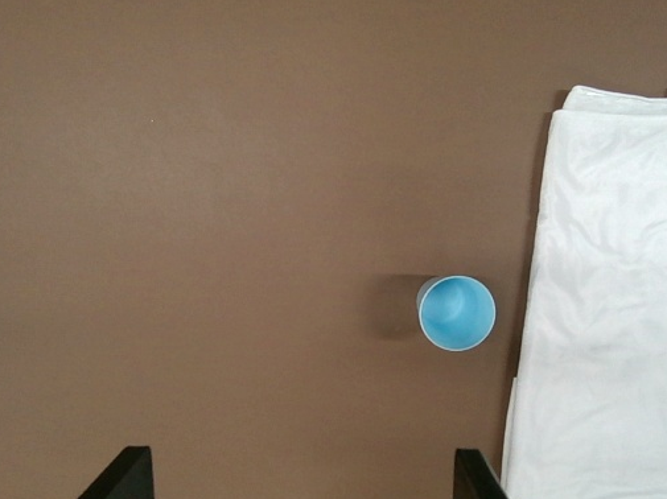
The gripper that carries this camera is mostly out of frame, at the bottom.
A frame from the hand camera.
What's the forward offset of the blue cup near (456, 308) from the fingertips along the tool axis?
411mm.
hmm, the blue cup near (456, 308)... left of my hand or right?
Right.
